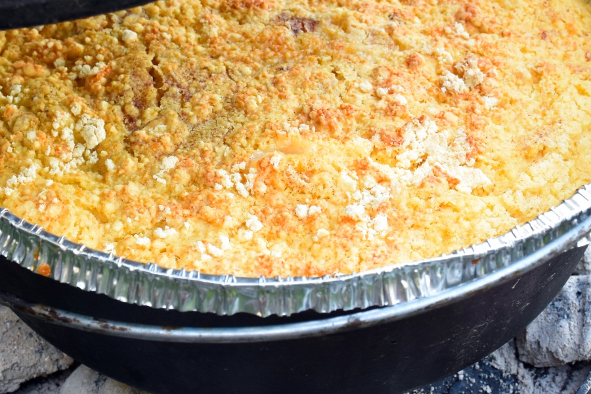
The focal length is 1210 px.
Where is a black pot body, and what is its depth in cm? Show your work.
Location: (297, 356)
Edges: (37, 333), (557, 290)
Apparent size = sqrt((557 - 37)^2 + (333 - 290)^2) = 522 px
Physical size ≈ 18.8 cm
Distance = focal length * physical size / apparent size = 1210 * 18.8 / 522 = 43.6 cm
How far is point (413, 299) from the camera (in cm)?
39.0
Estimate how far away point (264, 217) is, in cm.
43.3
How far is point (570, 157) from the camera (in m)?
0.46
